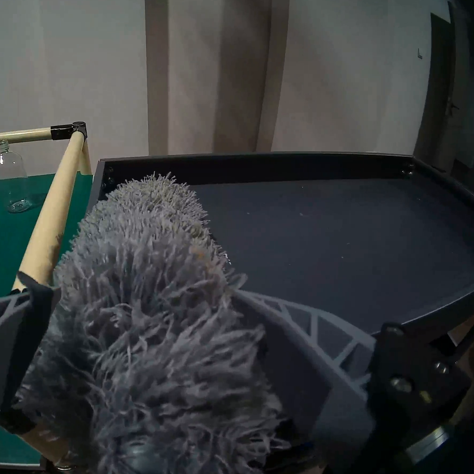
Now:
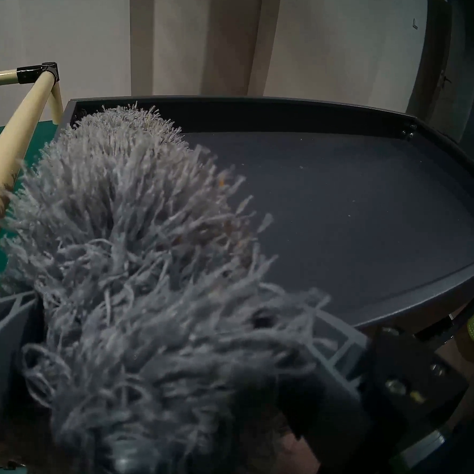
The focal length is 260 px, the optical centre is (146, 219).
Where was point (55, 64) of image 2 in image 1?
[84, 124]
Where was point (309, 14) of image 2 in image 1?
[315, 57]
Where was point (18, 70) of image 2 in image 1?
[52, 128]
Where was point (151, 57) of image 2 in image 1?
[166, 105]
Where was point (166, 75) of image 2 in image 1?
[180, 123]
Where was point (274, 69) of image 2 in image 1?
[283, 112]
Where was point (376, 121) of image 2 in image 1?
[376, 165]
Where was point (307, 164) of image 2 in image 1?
[308, 211]
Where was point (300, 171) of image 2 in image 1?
[301, 218]
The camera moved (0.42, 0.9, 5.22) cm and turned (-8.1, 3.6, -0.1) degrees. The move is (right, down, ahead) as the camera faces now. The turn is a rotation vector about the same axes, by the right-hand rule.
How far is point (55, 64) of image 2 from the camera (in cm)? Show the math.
Same point in image 1: (84, 124)
Lens distortion: too large to triangulate
Depth by eye ≈ 48.0 cm
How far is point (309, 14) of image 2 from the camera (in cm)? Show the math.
Same point in image 1: (315, 57)
Lens distortion: too large to triangulate
Depth by eye ≈ 119.9 cm
